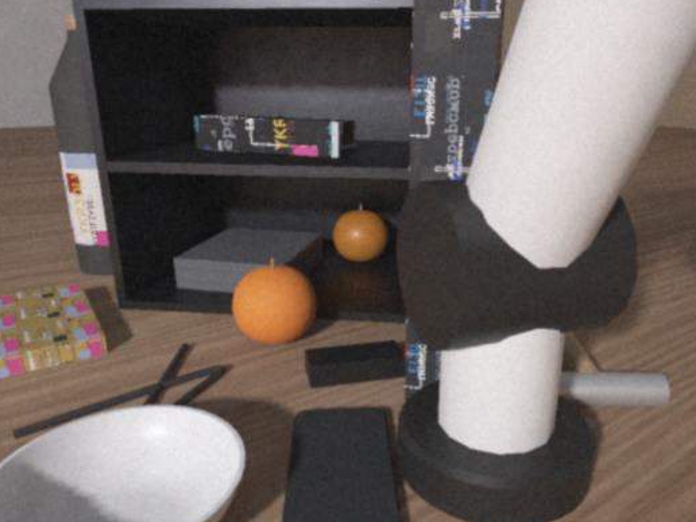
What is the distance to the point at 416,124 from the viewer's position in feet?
1.31

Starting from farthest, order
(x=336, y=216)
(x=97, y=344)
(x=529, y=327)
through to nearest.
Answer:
(x=336, y=216) > (x=97, y=344) > (x=529, y=327)

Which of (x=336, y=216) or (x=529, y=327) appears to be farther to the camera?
(x=336, y=216)

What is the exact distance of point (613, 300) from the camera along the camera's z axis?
1.036 ft

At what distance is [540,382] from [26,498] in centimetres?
30.2

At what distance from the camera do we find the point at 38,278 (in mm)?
764

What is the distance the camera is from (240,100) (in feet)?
2.66

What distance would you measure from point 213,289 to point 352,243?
0.597 ft

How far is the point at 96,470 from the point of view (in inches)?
14.70

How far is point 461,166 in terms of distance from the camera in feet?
1.31

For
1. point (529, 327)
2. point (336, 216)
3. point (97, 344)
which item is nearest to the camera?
point (529, 327)

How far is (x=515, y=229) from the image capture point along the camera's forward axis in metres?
0.28

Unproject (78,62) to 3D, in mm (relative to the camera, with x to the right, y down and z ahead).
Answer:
(-314, -232, 707)

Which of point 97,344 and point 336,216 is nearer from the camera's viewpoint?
point 97,344

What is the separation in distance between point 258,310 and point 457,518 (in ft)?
0.87

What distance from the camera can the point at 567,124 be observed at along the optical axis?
0.24m

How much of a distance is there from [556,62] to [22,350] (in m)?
0.50

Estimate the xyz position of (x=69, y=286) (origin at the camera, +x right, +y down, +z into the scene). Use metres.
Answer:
(-0.314, 0.029, 0.679)

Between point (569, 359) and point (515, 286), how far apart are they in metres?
0.23

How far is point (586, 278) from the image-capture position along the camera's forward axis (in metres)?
0.30

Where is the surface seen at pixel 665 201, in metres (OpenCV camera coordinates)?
(0.661, -0.124, 1.178)

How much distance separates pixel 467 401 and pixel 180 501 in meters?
0.18
